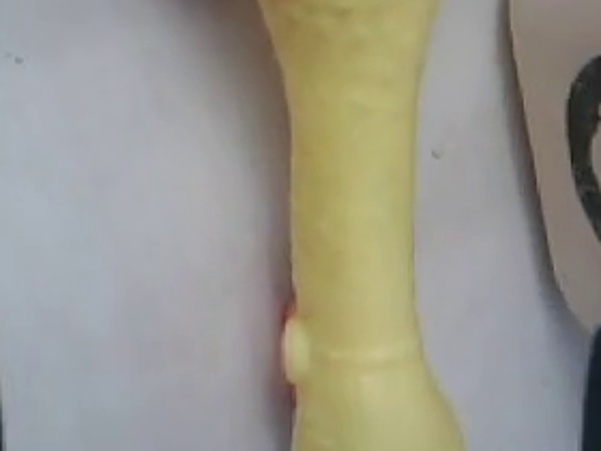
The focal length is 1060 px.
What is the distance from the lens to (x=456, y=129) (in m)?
0.276

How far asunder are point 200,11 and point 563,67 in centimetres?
8.9

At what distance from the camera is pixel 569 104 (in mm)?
256

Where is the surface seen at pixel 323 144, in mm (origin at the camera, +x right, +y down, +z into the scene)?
(4, -16, 208)

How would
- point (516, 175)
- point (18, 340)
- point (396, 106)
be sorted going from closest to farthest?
point (396, 106) → point (18, 340) → point (516, 175)

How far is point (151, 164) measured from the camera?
0.768 feet

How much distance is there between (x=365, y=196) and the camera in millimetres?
213

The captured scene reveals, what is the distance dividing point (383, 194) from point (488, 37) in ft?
0.261

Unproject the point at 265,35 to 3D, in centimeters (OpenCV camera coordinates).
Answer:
(-0.8, -4.3, 23.9)

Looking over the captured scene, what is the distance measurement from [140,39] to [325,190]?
0.052 meters

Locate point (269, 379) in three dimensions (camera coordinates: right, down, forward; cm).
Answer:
(-0.8, 3.8, 26.8)

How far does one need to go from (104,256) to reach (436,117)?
9.4cm

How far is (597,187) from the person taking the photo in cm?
26.1

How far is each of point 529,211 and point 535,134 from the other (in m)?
0.029

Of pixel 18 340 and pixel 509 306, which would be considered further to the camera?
pixel 509 306

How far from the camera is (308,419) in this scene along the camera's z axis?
23.4cm

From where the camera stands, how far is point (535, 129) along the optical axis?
0.906 ft

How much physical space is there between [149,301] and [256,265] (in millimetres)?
28

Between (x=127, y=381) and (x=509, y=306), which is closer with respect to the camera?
(x=127, y=381)

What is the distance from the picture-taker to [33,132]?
218 millimetres

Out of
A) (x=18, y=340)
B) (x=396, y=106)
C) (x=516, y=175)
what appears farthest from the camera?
(x=516, y=175)

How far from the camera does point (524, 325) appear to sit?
1.016 feet

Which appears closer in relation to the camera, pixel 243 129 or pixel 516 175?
pixel 243 129
